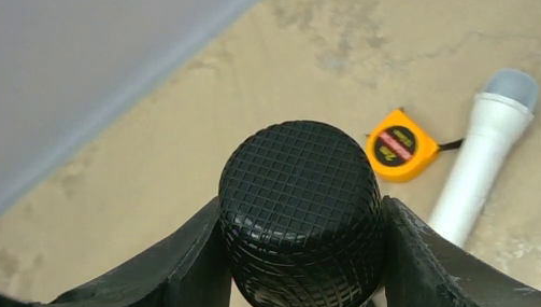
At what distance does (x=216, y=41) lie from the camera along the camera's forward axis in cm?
59.3

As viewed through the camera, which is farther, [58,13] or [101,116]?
[101,116]

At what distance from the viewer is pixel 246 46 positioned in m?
0.566

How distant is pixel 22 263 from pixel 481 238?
0.539m

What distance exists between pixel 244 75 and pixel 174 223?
18.4cm

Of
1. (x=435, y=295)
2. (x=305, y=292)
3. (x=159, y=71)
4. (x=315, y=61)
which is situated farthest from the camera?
(x=159, y=71)

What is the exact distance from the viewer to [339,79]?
48.6 centimetres

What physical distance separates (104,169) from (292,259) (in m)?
0.527

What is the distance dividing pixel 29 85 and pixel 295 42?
0.316m

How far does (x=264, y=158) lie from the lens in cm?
13.0

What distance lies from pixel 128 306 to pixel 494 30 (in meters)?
0.444

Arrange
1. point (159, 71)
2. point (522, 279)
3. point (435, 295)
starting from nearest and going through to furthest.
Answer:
point (435, 295) < point (522, 279) < point (159, 71)

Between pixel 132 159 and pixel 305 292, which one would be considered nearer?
pixel 305 292

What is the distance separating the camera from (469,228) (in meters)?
0.350

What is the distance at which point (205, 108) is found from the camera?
0.558 metres

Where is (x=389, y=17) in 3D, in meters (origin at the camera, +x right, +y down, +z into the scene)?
(0.127, -0.143, 0.484)

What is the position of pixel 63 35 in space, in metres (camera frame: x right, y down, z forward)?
(-0.230, -0.133, 0.544)

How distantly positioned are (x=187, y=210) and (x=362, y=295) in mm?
403

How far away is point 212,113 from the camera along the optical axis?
550 millimetres

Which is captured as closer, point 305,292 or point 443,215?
point 305,292

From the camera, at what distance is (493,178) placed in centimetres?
35.5

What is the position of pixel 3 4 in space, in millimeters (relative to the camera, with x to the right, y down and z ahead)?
(-267, -149, 492)

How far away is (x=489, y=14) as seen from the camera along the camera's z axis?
0.432 m
